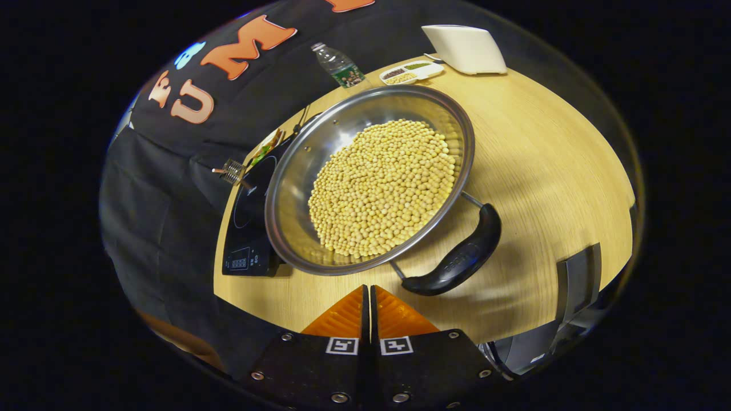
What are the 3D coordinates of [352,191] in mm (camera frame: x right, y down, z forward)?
(-17, -27, 234)

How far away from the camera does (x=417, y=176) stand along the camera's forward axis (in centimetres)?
18.9

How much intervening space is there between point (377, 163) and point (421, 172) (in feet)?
0.214

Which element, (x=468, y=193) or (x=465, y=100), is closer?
(x=468, y=193)

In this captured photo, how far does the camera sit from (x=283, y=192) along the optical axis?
0.847 feet

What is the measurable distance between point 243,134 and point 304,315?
918mm

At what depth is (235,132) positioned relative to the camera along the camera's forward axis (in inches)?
25.65

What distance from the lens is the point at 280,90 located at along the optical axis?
20.59 inches

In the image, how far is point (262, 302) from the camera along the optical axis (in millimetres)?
268

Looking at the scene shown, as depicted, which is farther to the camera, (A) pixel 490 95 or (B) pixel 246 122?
(B) pixel 246 122

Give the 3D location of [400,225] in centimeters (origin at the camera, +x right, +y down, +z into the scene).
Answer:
(3.4, 1.8, 18.0)

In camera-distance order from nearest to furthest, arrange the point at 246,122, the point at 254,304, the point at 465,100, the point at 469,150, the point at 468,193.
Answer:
the point at 469,150, the point at 468,193, the point at 465,100, the point at 254,304, the point at 246,122

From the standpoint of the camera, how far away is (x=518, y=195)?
0.421 feet

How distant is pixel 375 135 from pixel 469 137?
16.4 centimetres

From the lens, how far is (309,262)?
174 mm

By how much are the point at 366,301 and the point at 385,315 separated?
0.83 inches

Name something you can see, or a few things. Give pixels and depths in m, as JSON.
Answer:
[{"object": "pot", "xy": [371, 177], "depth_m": 0.227}]

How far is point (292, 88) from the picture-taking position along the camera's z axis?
52.9 centimetres
